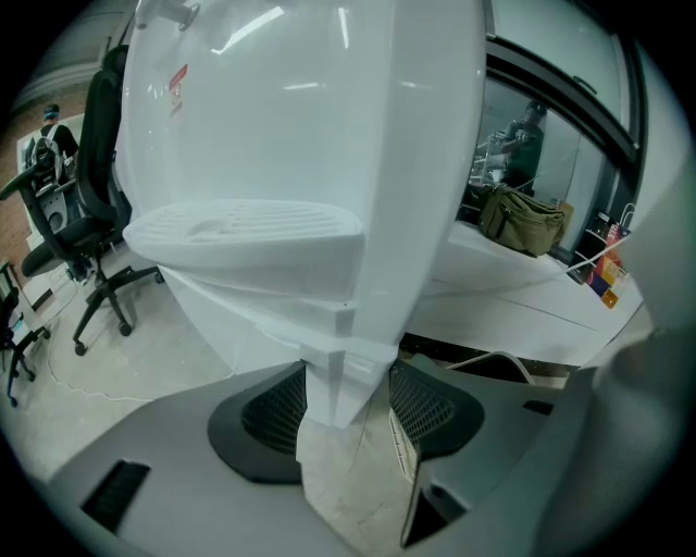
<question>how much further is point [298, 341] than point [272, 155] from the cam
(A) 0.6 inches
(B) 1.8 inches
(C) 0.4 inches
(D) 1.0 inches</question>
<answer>D</answer>
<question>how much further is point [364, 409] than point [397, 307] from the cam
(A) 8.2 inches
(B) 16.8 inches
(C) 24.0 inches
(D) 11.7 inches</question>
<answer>D</answer>
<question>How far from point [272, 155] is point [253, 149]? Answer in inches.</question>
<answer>0.5 inches.</answer>
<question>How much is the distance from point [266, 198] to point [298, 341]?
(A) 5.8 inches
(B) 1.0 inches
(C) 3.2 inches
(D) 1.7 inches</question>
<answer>C</answer>
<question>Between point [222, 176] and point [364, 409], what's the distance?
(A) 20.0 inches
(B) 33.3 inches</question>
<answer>A</answer>
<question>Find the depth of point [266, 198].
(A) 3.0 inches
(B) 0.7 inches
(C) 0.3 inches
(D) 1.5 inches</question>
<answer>A</answer>
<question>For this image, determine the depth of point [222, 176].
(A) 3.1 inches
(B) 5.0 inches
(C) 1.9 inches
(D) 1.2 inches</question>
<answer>A</answer>
